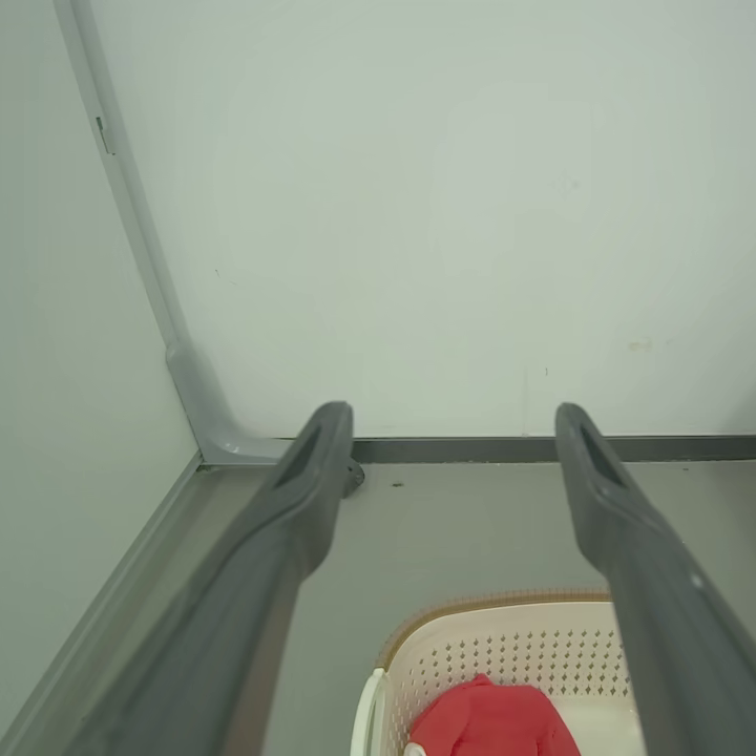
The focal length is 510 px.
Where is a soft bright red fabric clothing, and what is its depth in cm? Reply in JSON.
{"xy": [486, 720], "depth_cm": 46.8}
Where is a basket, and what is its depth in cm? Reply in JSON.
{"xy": [533, 638], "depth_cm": 49.6}
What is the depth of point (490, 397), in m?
0.770
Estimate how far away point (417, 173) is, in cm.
59.0
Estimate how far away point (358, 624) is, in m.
0.606
